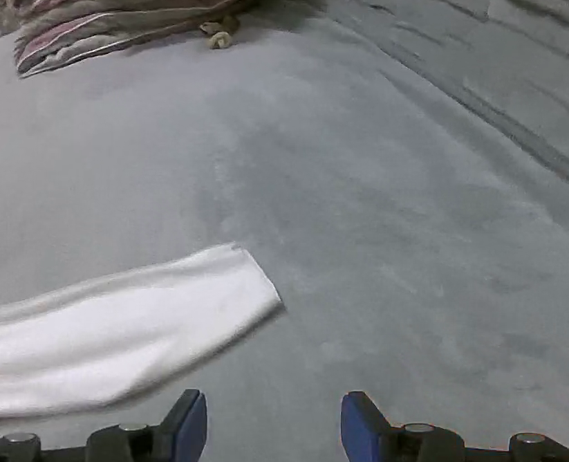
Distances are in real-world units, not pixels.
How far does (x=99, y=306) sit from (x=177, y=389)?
0.08 m

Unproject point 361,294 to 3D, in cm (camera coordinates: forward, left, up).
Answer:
(27.4, -4.2, -3.4)

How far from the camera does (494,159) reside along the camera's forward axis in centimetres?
34.9

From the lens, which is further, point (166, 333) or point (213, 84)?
point (213, 84)

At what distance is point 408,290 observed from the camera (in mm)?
271

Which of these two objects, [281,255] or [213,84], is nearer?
[281,255]

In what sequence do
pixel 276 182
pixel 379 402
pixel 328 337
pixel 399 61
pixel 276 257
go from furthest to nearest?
1. pixel 399 61
2. pixel 276 182
3. pixel 276 257
4. pixel 328 337
5. pixel 379 402

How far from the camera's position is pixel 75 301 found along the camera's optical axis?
0.30 metres

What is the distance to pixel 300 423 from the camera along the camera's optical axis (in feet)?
0.72

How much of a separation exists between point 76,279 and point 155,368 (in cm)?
10.4

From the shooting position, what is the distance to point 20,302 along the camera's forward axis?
30.3 cm

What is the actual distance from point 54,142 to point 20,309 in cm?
27.7

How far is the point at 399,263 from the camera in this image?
28.7 cm

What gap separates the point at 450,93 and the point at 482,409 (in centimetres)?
29.7

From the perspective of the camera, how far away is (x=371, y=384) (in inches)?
8.99

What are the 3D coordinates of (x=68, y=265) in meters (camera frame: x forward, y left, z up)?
(0.332, 0.148, -0.021)

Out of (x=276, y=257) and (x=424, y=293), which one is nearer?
(x=424, y=293)

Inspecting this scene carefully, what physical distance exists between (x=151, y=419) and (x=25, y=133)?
0.46m

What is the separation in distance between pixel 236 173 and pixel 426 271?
0.18m

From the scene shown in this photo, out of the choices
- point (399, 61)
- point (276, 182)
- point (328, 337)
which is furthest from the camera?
point (399, 61)

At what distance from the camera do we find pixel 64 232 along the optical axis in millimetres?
367

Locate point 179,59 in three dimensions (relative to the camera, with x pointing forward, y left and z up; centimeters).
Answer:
(66.7, 14.0, 23.6)

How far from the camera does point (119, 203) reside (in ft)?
1.27
